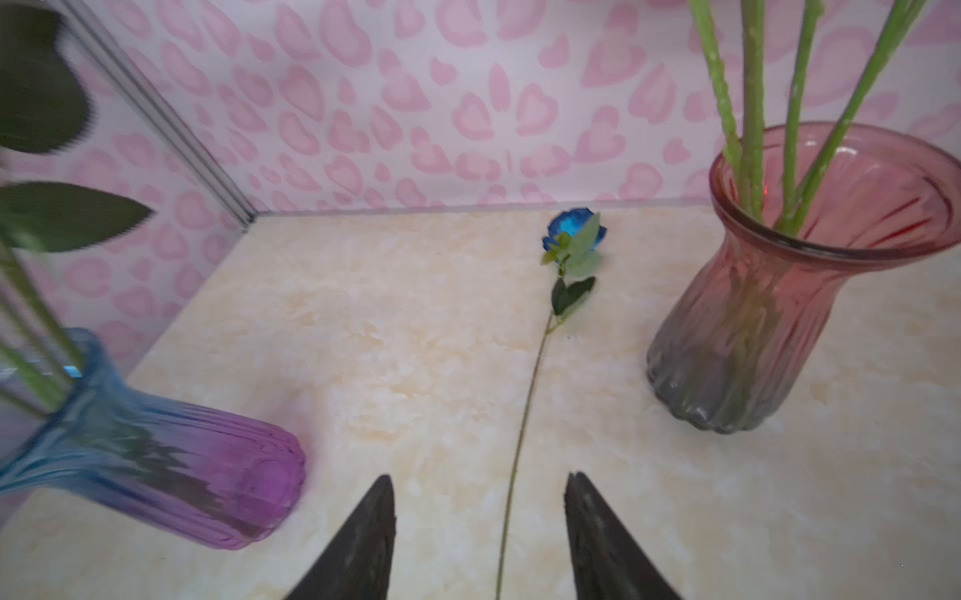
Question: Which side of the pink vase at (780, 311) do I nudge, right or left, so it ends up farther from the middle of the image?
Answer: Left.

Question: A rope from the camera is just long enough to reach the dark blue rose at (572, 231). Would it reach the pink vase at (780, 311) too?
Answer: Yes.

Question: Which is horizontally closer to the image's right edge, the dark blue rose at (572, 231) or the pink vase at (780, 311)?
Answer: The pink vase.

